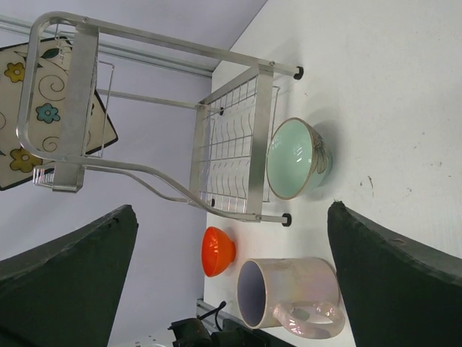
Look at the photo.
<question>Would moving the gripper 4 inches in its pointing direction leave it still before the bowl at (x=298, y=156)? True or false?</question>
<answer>true</answer>
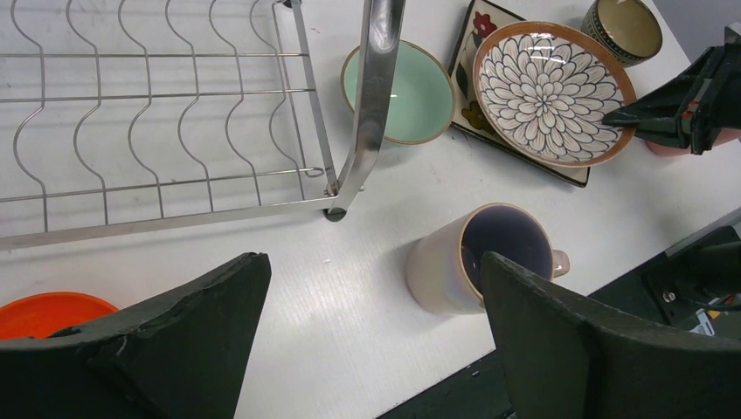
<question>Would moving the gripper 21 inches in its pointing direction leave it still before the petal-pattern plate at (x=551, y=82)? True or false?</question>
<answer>false</answer>
